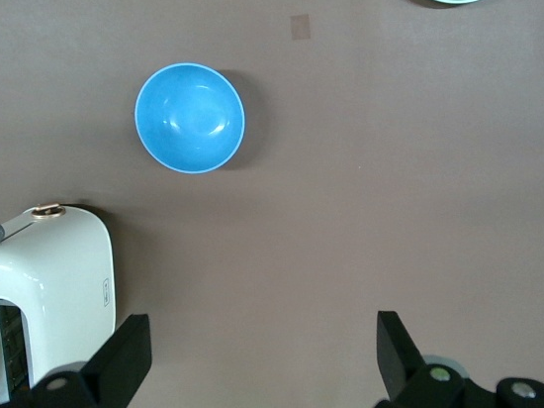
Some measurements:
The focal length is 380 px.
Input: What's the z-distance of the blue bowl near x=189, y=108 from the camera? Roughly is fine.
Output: 52 centimetres
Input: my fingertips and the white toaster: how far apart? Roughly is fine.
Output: 37 centimetres
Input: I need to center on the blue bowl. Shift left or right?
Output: Left
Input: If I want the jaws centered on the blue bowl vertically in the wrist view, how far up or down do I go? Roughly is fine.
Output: Up: 12 centimetres
